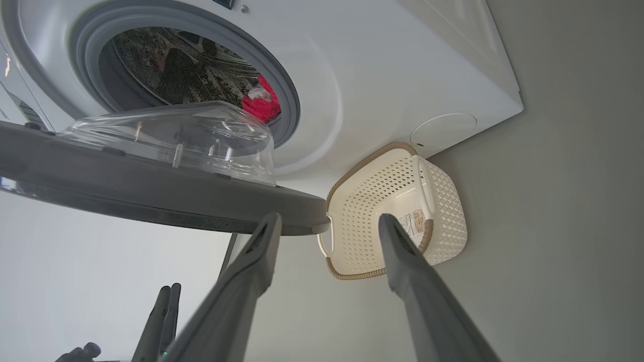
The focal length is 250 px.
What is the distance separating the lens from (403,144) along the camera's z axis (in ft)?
1.532

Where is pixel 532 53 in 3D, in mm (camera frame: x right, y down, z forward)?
(378, -226, 429)

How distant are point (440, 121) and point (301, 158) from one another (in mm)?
289

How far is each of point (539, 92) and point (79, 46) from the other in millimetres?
701

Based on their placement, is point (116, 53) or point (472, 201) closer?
point (116, 53)

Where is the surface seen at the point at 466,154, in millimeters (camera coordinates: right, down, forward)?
(294, -51, 500)

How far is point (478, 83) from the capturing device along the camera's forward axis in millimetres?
336

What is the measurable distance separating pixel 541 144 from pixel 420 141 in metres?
0.187

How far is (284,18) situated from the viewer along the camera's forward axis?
0.280m

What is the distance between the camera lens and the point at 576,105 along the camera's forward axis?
0.358 m

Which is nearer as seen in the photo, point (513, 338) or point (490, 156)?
point (513, 338)

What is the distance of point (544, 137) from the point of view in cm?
38.7

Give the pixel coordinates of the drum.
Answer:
(166, 65)

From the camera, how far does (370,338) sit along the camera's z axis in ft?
1.917

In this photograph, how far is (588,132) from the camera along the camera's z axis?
339 millimetres

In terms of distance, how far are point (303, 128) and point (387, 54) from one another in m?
0.205

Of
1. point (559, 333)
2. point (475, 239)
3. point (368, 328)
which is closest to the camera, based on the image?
point (559, 333)

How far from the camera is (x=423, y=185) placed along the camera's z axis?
371 millimetres
